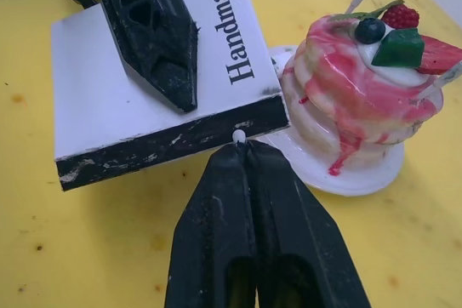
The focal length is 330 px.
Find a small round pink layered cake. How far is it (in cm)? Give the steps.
Location: (353, 109)
Edges: (291, 59), (402, 140)
Size in pixels = √((402 - 291)² + (140 - 59)²) = 137 px
True size ≈ 7.5 cm
Depth = focal length × true size / size in pixels = 330 × 7.5 / 137 = 18.1 cm
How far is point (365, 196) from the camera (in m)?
0.208
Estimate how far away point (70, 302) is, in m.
0.135
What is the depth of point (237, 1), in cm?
12.0
